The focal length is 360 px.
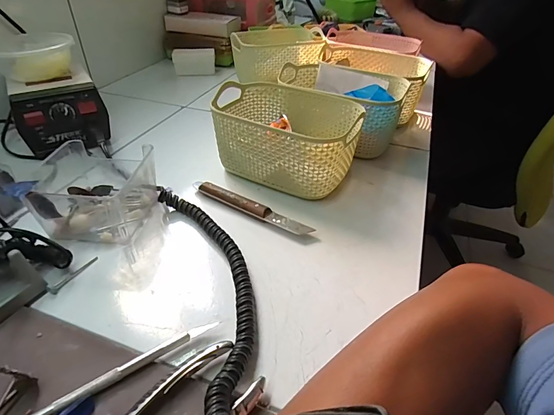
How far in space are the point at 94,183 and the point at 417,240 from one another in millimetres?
360

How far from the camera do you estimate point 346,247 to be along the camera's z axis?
0.35 m

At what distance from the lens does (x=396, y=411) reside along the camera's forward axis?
18.5 centimetres

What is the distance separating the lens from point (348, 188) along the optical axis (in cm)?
42.4

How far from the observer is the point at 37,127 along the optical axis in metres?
0.44

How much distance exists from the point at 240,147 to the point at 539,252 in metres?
1.69

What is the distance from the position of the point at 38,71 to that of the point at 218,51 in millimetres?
401

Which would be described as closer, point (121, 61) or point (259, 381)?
point (259, 381)

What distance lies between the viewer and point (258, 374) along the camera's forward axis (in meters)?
0.25

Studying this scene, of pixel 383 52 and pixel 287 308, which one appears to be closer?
pixel 287 308

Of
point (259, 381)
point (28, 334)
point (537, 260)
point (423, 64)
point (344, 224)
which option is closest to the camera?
point (259, 381)

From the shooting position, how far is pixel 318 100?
446mm

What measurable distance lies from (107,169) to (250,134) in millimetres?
197

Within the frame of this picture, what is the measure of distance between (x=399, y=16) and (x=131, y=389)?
103.6 cm

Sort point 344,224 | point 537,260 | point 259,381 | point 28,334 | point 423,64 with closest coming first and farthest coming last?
point 259,381 < point 28,334 < point 344,224 < point 423,64 < point 537,260

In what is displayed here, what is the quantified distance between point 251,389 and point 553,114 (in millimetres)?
1029

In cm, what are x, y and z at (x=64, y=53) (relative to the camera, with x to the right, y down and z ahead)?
(-27.9, -20.2, 46.8)

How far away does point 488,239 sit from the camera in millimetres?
1434

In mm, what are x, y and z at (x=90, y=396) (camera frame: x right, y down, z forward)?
(-119, 121, 227)

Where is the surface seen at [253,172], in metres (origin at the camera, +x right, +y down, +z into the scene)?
(-0.027, -0.040, 0.413)

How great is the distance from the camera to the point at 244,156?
406 mm

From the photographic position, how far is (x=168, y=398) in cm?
23.2
